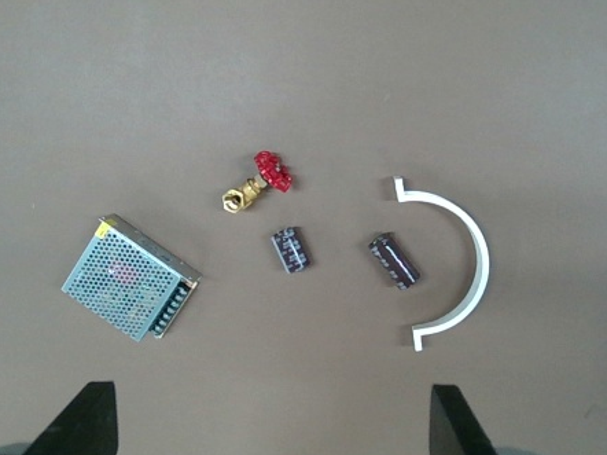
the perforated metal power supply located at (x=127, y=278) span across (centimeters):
12.6
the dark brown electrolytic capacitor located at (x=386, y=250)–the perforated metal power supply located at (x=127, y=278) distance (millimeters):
297
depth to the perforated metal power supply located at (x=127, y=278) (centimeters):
60.8
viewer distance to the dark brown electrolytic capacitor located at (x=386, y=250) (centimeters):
59.4
